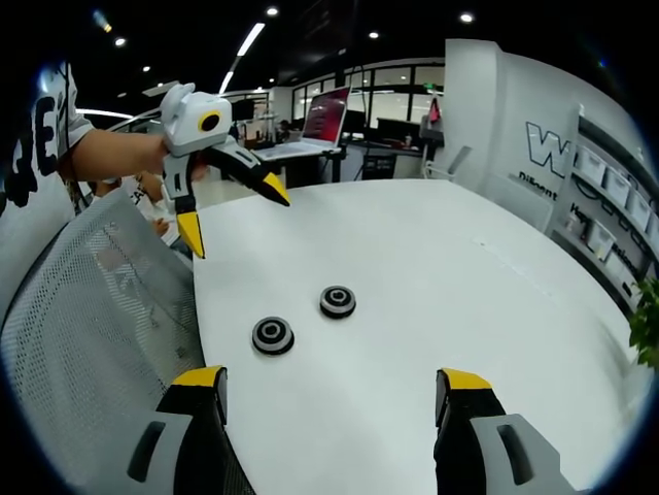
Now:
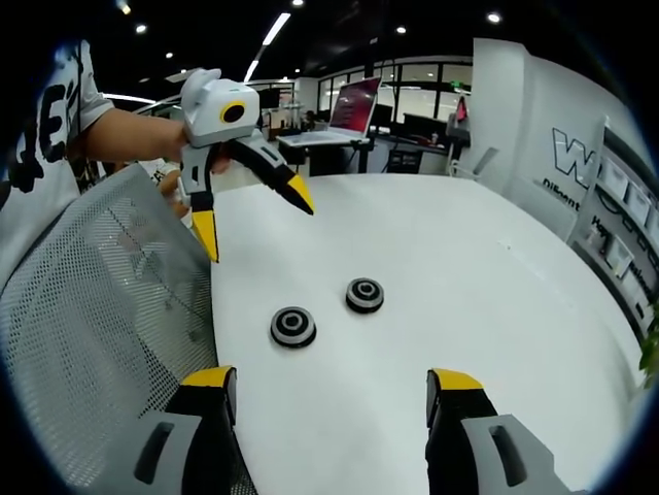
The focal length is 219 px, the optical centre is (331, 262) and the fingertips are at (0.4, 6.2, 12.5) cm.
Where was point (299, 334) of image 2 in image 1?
[278, 341]
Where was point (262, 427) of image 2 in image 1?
[251, 432]
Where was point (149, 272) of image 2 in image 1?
[138, 291]
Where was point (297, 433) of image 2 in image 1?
[283, 433]
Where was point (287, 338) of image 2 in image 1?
[268, 346]
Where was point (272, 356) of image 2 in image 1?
[255, 363]
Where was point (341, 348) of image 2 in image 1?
[319, 352]
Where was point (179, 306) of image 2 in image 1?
[166, 324]
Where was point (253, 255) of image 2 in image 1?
[232, 266]
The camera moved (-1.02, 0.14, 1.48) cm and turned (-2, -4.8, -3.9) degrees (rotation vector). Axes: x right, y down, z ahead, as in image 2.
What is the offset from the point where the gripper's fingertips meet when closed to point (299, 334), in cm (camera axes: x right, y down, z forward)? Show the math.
Same point in image 1: (278, 341)
Lens distortion: small
Corrected for the turn = (278, 341) rotated by (2, 4.8, 3.9) degrees = (293, 328)
Shift in x = 293 - 299 = -6 px, too small to triangulate
Estimated depth ≈ 19.4 cm
Right of the camera ≈ -3.0 cm
Down from the camera ≈ 6.6 cm
Offset = (right, down, depth) - fingertips = (-3.0, 6.6, 19.4) - (0.4, 6.2, 12.5) = (-3.4, 0.4, 6.9) cm
Between the fingers? no
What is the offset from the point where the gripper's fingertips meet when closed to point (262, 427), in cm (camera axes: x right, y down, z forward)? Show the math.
Same point in image 1: (251, 432)
Lens distortion: too large to triangulate
Estimated depth ≈ 13.6 cm
Right of the camera ≈ -5.8 cm
Down from the camera ≈ 13.6 cm
Offset = (right, down, depth) - fingertips = (-5.8, 13.6, 13.6) - (0.4, 6.2, 12.5) = (-6.2, 7.4, 1.1) cm
Between the fingers? no
